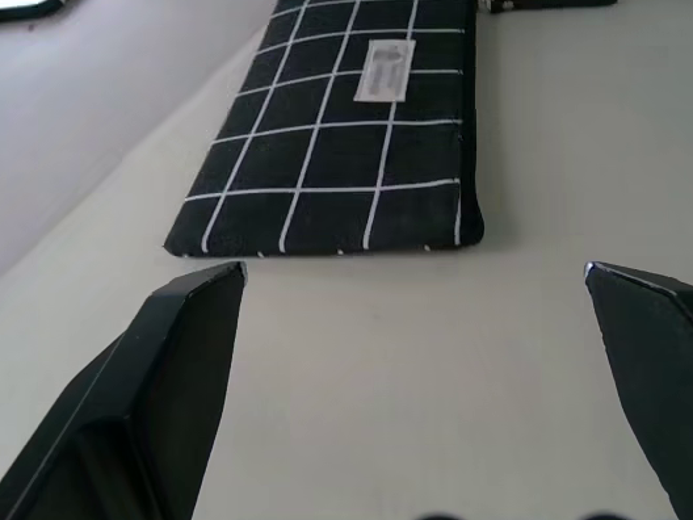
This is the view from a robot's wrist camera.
Prompt: Distance of the pouch located at [347, 126] from the lens?
a. 0.118 metres b. 0.241 metres
Response: b.

Prompt: Depth of point [617, 269] from the viewer?
a. 0.040 metres b. 0.090 metres c. 0.060 metres
Response: b.

Prompt: Please report the distance between the lens and point [521, 93].
a. 0.248 metres b. 0.108 metres c. 0.164 metres
Response: a.

Prompt: Of point [106, 177] and point [408, 192], which lies nearer to the camera?
a. point [408, 192] b. point [106, 177]
Response: a.

Prompt: Is point [471, 495] nearer to the camera than point [25, 339], or the other way round?
a. point [471, 495] b. point [25, 339]
Response: a.

Prompt: Camera-to-point [667, 406] range?
a. 0.120 metres b. 0.074 metres c. 0.045 metres
Response: b.

